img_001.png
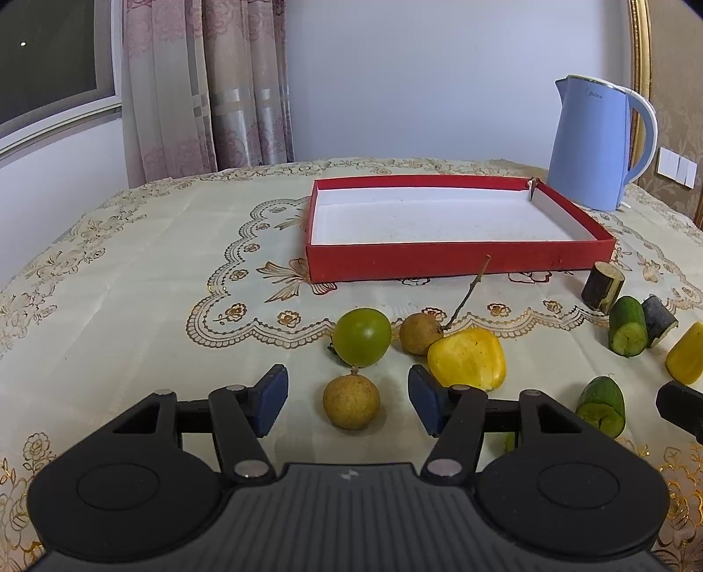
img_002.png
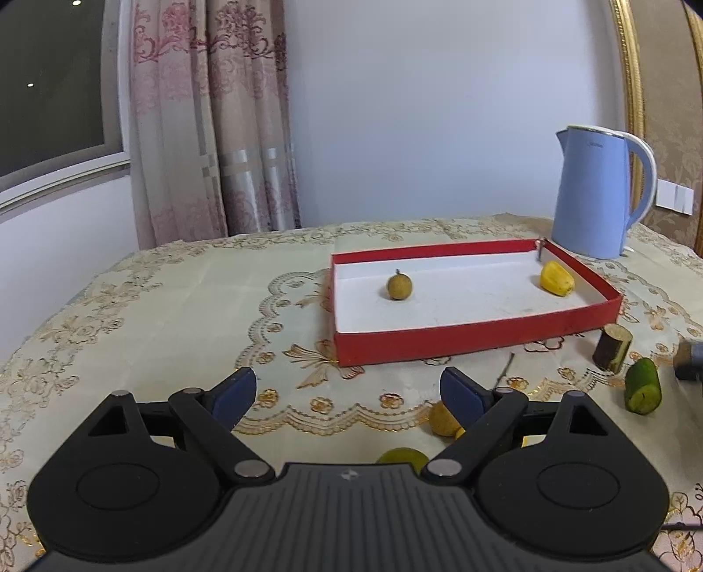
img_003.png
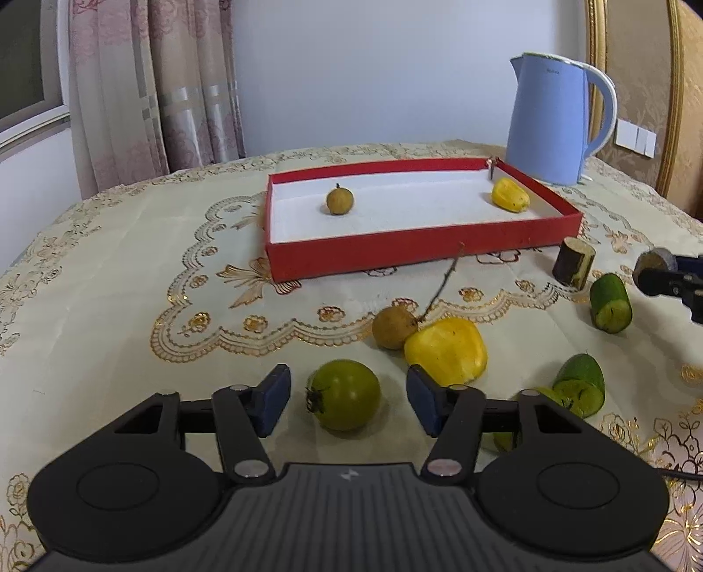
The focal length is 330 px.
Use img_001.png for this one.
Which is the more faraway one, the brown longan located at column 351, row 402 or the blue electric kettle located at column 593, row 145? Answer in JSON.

{"estimate": "blue electric kettle"}

